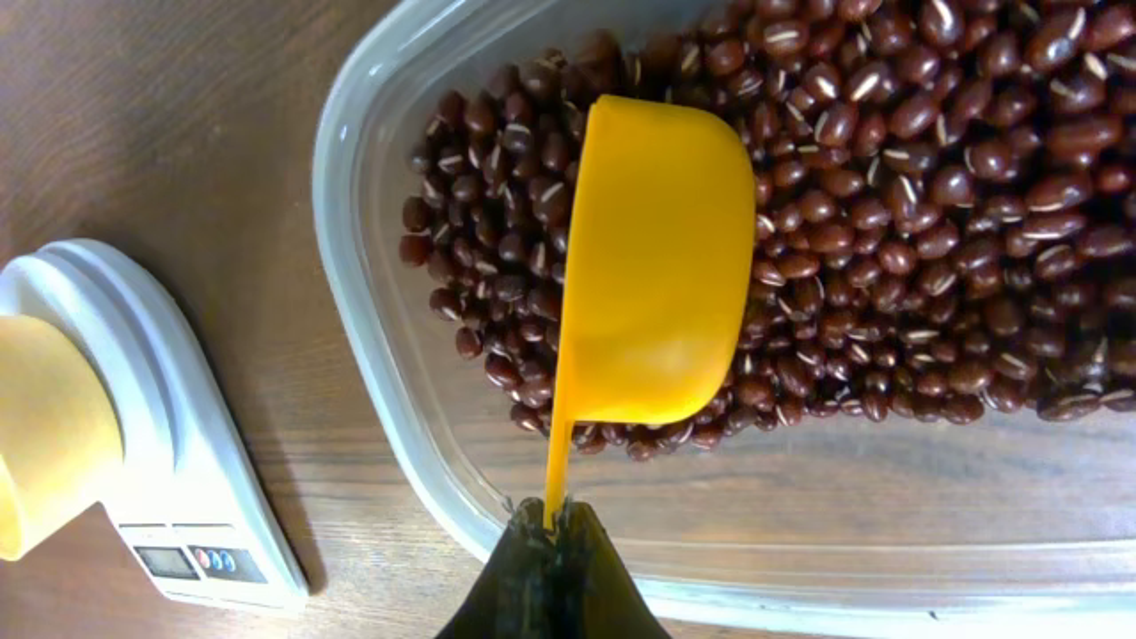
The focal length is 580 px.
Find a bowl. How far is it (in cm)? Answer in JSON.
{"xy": [45, 426], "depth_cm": 24.5}
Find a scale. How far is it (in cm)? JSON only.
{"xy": [162, 464], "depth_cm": 28.2}
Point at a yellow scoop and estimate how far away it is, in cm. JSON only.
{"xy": [657, 286], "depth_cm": 9.6}
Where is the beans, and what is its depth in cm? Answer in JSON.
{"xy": [923, 213], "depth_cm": 10.2}
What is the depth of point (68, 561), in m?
0.497
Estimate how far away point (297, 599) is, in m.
0.299
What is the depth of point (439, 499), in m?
0.125
